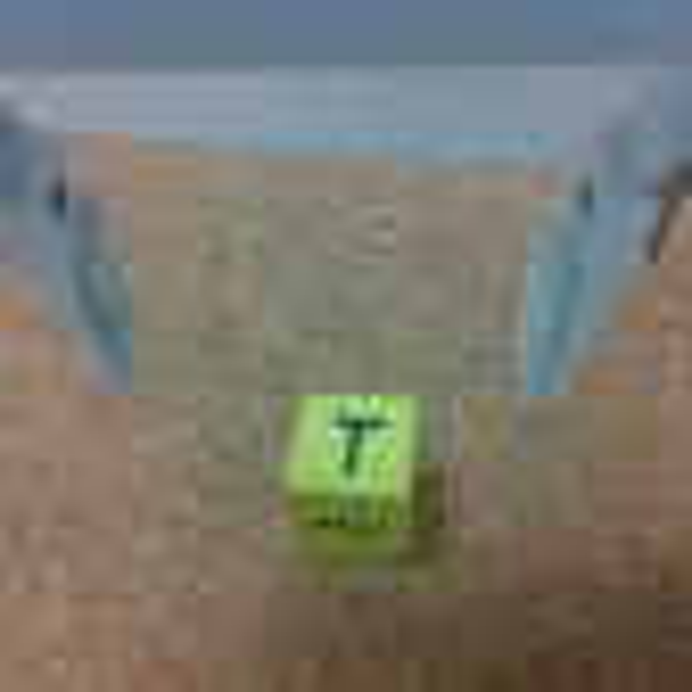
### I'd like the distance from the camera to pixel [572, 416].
About 28.9 cm.

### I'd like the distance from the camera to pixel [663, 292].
About 32.6 cm.

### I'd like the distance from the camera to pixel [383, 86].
About 40.6 cm.

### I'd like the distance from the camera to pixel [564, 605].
About 24.5 cm.

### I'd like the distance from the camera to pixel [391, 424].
About 24.7 cm.

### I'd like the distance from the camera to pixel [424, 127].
About 39.1 cm.

